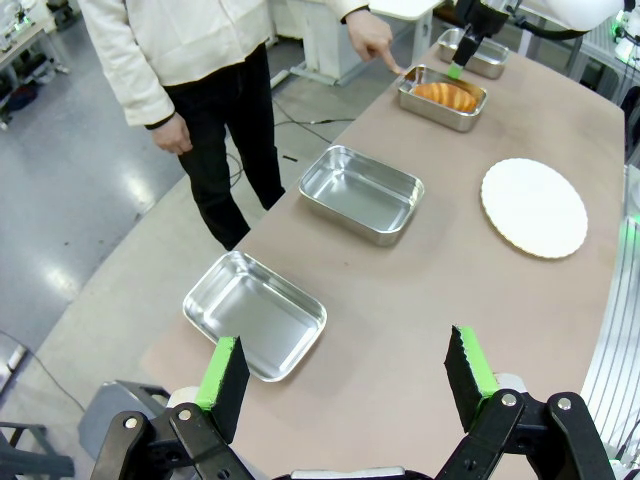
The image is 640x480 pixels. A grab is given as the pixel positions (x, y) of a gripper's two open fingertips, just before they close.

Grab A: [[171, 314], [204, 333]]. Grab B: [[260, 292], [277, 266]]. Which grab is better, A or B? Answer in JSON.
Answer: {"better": "B", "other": "finger_hits_object"}

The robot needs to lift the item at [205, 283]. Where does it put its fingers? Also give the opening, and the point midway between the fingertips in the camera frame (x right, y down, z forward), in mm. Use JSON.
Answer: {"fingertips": [[253, 291], [280, 265]], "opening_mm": 57, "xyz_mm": [-78, 48, 530]}

